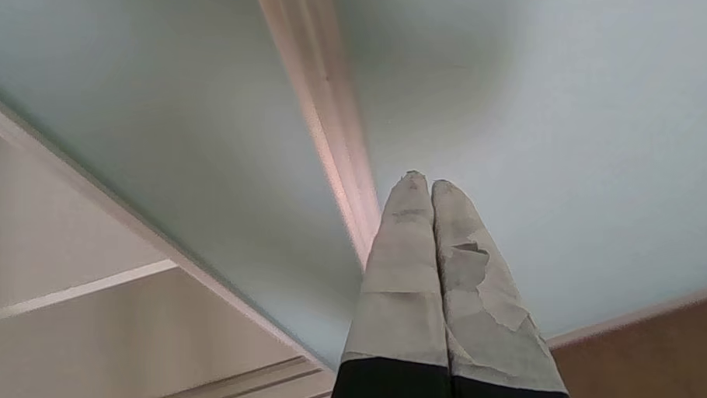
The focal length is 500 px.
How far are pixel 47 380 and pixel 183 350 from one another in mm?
240

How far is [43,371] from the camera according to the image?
0.883m

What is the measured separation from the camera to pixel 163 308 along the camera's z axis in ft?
2.981

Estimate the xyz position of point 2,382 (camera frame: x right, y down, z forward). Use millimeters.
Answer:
(-603, 318, 883)

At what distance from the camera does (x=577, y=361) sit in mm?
815

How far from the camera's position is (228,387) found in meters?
0.823

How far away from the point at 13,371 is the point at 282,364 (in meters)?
0.478

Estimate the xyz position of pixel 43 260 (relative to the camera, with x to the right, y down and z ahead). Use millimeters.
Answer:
(-283, 56, 472)

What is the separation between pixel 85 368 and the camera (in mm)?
874

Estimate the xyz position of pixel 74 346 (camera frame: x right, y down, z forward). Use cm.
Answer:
(-48.9, 25.9, 89.7)

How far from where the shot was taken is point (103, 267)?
1.507 ft

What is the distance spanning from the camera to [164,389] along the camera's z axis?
83.7 centimetres

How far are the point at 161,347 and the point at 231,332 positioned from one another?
123 millimetres

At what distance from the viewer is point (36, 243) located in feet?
1.579

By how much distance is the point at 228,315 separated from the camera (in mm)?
879

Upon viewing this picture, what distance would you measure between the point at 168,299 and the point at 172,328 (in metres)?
0.056
